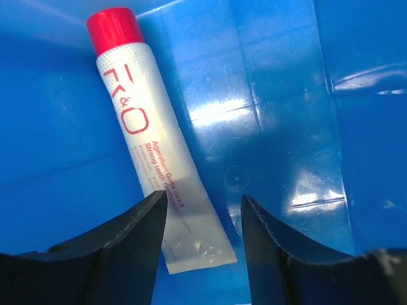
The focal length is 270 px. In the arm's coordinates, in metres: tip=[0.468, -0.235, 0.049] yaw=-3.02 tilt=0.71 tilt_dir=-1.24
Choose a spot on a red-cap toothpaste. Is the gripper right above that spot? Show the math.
Red-cap toothpaste: at (148, 144)
Going straight down, the gripper lands at: (204, 196)
Gap right in the image ≈ -0.028 m
Gap up in the image ≈ 0.031 m
Image right, in the arm's axes = (cos(yaw), sin(yaw)) = (cos(-3.02), sin(-3.02)) = (-0.993, -0.121)
Image up, in the arm's axes = (-sin(yaw), cos(yaw)) = (0.121, -0.993)
Move = gap right × image right + gap up × image up = -0.028 × (-0.993, -0.121) + 0.031 × (0.121, -0.993) = (0.032, -0.027) m
Goal = tip + move = (0.468, -0.235) + (0.032, -0.027) = (0.500, -0.262) m
Distance to move = √(0.032² + (-0.027)²) = 0.042 m
Lined up (within 0.02 m)? 0.042 ≥ 0.02, so no
